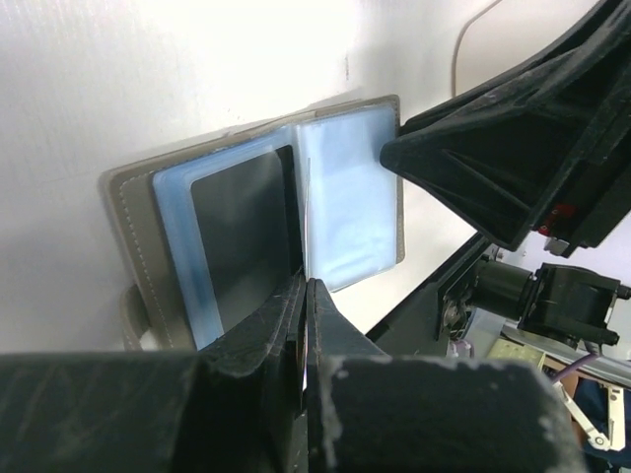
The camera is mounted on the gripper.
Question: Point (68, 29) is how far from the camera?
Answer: About 10.3 cm

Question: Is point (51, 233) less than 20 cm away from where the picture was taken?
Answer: Yes

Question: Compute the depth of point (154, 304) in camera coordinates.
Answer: About 14.2 cm

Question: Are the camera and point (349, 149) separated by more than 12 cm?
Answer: Yes

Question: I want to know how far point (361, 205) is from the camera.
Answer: About 20.4 cm

